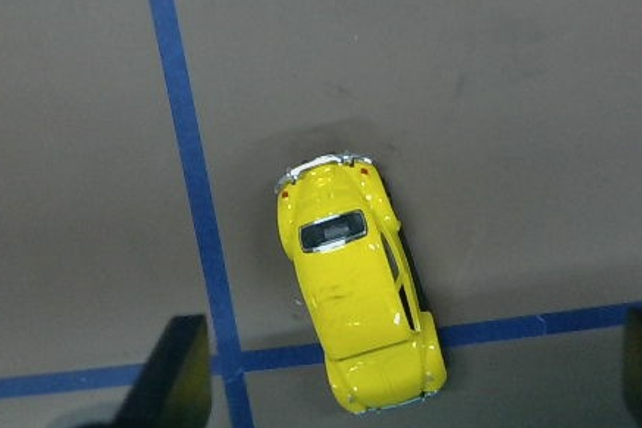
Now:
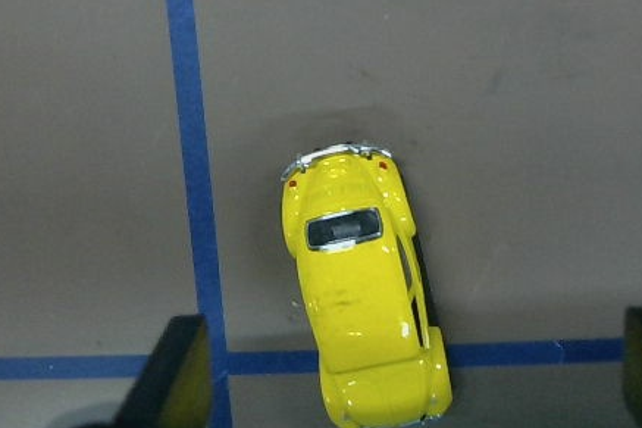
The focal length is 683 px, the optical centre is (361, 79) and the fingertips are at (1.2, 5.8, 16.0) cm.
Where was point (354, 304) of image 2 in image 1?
[347, 297]
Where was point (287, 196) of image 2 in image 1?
[281, 206]
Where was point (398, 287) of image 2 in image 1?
[386, 279]
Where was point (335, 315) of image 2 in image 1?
[332, 308]
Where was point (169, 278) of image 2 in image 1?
[183, 289]
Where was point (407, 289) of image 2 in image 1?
[394, 279]
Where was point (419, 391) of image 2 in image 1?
[415, 371]
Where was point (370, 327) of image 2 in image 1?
[364, 316]
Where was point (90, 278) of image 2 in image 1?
[111, 296]
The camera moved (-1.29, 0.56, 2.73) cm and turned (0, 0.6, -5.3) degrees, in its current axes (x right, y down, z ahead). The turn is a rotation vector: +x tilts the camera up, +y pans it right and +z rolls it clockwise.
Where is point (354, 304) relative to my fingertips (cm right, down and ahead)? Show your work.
Match in image 1: (347, 297)
Lens distortion: small
With the camera's turn undone = (347, 297) rotated by (0, -0.6, 5.3) degrees = (320, 295)
Parallax in x = 320 − 354 = -34 px
Pixels from centre = 320 − 361 = -41 px
Depth = (focal length × move right − pixels from centre × move ahead) ÷ parallax = (683 × (-1.29) − (-41) × 2.73) ÷ (-34) = (-881.07 − (-111.93)) ÷ (-34) = -769.14 ÷ (-34) = 22.6 cm
Right of the camera = (x − centre x) × depth ÷ focal length = (354 − 361) × 22.6 ÷ 683 = -0.2 cm
Down from the camera = (y − centre y) × depth ÷ focal length = (304 − 79) × 22.6 ÷ 683 = 7.4 cm
From the fingertips = (right, down, depth) − fingertips = (-0.2, 7.4, 22.6) − (1.2, 5.8, 16.0) = (-1.4, 1.6, 6.6) cm
Between the fingers? no
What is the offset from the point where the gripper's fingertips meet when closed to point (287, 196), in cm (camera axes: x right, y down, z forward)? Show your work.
Match in image 1: (281, 206)
Lens distortion: small
With the camera's turn undone = (281, 206) rotated by (0, -0.6, 5.3) degrees = (262, 198)
Parallax in x = 262 − 287 = -25 px
Pixels from centre = 262 − 361 = -99 px
Depth = (focal length × move right − pixels from centre × move ahead) ÷ parallax = (683 × (-1.29) − (-99) × 2.73) ÷ (-25) = (-881.07 − (-270.27)) ÷ (-25) = -610.8 ÷ (-25) = 24.4 cm
Right of the camera = (x − centre x) × depth ÷ focal length = (287 − 361) × 24.4 ÷ 683 = -2.6 cm
Down from the camera = (y − centre y) × depth ÷ focal length = (196 − 79) × 24.4 ÷ 683 = 4.2 cm
From the fingertips = (right, down, depth) − fingertips = (-2.6, 4.2, 24.4) − (1.2, 5.8, 16.0) = (-3.8, -1.6, 8.4) cm
Between the fingers? no
